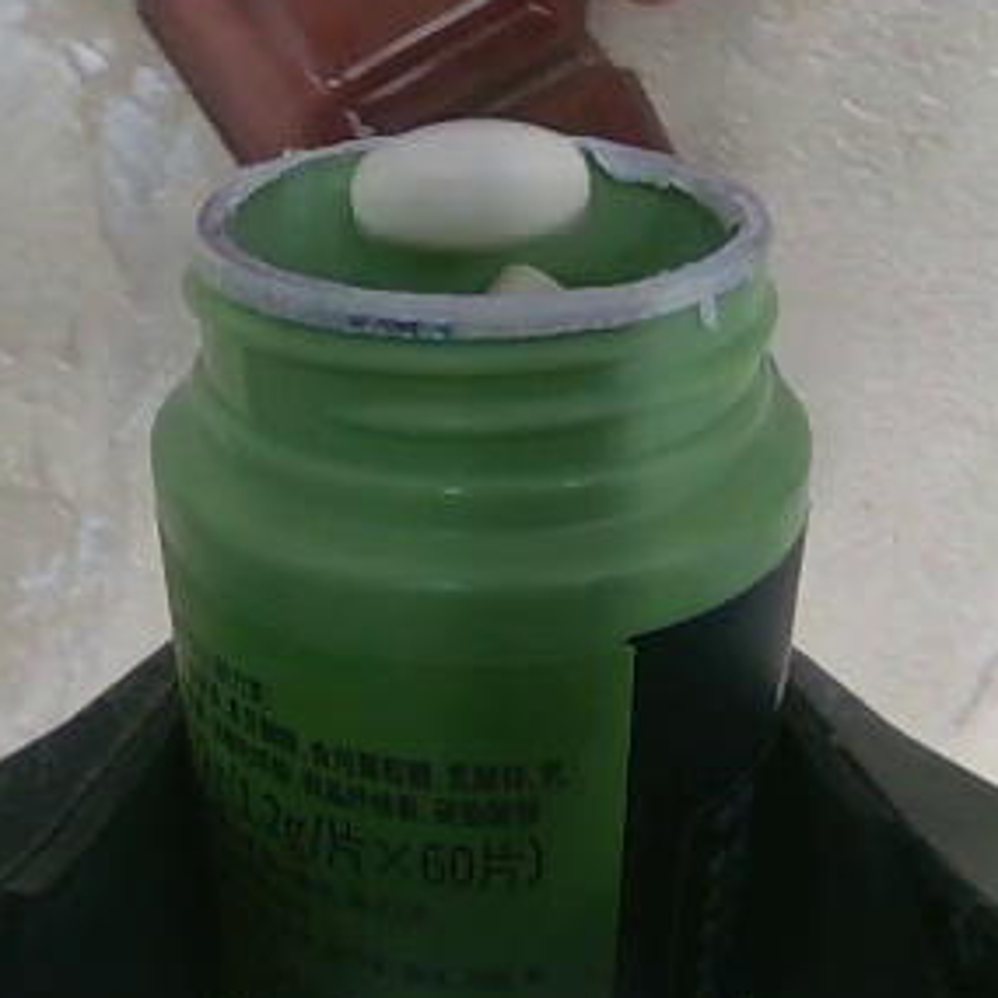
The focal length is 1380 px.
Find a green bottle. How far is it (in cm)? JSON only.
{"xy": [474, 670], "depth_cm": 8.6}
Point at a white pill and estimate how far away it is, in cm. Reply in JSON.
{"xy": [470, 180], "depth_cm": 10.7}
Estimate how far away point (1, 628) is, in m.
0.195
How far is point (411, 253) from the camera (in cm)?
11.1
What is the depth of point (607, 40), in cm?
15.8
